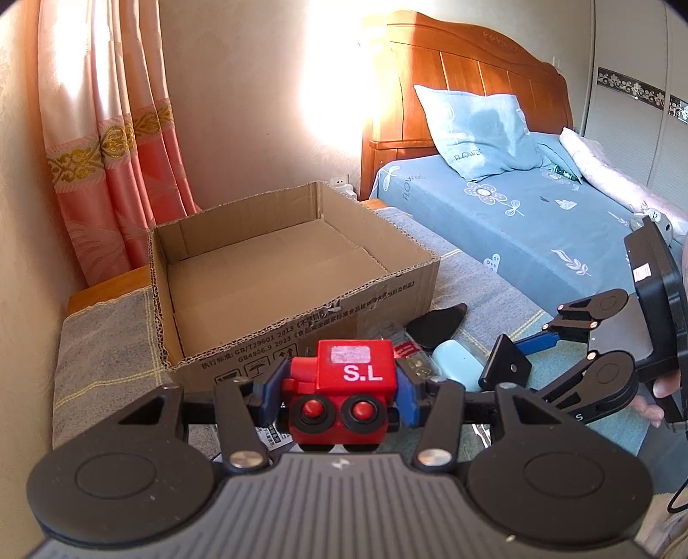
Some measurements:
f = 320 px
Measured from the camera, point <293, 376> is 0.132 metres away.
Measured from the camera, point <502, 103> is 1.155 metres away.
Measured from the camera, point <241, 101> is 0.893 metres away.
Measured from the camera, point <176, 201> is 0.643 metres away.
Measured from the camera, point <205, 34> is 0.693 metres away.
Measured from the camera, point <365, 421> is 0.113 metres away.
